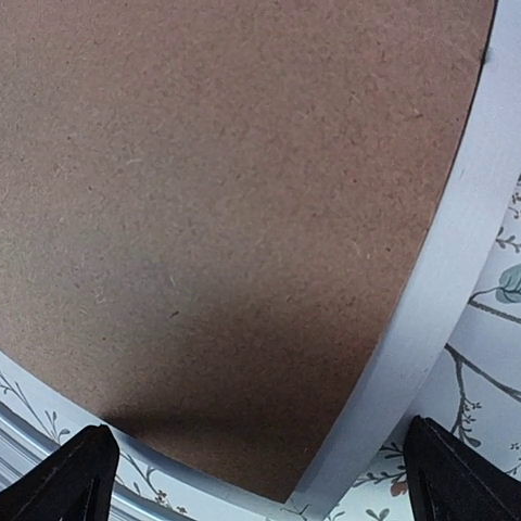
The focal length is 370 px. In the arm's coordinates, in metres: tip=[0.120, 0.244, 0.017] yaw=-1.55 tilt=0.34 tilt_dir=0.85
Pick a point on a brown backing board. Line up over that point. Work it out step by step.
Brown backing board: at (173, 200)
Spot straight below the gripper: (259, 448)
Error right in the picture ≈ -0.016 m
Error up in the picture ≈ 0.067 m
Picture right, in the arm's axes = (cos(yaw), sin(yaw)) = (cos(-1.55), sin(-1.55)) = (0.021, -1.000)
Picture up, in the arm's axes = (-sin(yaw), cos(yaw)) = (1.000, 0.021)
Move = error right × picture right + error up × picture up = -0.016 × (0.021, -1.000) + 0.067 × (1.000, 0.021) = (0.067, 0.017) m
Goal = tip + move = (0.120, 0.244) + (0.067, 0.017) = (0.187, 0.261) m
Distance to move = √(0.067² + 0.017²) = 0.069 m
Lined up already (within 0.02 m)? 0.069 ≥ 0.02, so no
